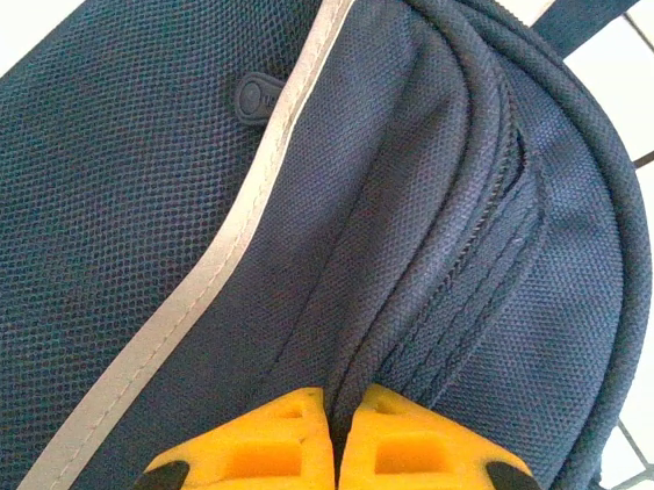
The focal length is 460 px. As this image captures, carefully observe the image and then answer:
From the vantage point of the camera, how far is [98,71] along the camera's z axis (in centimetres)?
12.9

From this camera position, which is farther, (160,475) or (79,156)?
(79,156)

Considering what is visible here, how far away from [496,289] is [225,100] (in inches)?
3.32

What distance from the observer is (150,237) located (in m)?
0.118

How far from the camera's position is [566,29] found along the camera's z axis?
200 millimetres

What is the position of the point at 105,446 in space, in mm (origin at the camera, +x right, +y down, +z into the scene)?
(-55, 50, 113)

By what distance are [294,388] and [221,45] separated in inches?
3.69

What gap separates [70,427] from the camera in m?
0.113

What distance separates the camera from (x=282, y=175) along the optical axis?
0.115m

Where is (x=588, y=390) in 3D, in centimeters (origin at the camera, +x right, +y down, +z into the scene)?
(6.1, 3.4, 10.6)

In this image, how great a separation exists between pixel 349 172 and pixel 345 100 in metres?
0.018

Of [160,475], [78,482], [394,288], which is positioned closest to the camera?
[160,475]

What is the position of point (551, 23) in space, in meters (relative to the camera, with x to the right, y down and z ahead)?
(0.098, -0.097, 0.201)

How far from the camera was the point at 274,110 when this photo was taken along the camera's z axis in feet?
0.386

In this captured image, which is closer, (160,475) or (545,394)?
(160,475)

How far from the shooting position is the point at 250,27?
127mm

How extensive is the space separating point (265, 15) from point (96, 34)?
50 mm

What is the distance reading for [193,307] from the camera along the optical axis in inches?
4.56

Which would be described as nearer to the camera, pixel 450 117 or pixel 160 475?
pixel 160 475

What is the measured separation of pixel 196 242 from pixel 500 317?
0.076m

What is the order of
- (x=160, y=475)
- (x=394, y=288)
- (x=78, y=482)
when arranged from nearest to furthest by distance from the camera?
1. (x=160, y=475)
2. (x=394, y=288)
3. (x=78, y=482)

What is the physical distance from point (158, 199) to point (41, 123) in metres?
0.045

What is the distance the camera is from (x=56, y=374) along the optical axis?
4.54 inches
